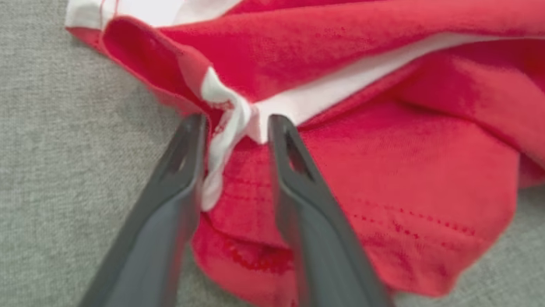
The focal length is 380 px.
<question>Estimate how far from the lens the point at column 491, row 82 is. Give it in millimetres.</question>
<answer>Close to 117mm.</answer>
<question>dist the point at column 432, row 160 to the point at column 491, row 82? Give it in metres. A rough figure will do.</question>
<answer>The distance is about 0.03m.</answer>
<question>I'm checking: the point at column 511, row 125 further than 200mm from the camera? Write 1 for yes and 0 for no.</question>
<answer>0</answer>
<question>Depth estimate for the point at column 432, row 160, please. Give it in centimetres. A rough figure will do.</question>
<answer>11cm from the camera.</answer>
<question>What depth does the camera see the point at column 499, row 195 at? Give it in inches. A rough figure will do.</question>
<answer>About 4in from the camera.</answer>
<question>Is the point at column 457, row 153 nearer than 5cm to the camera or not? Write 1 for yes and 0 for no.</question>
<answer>0</answer>
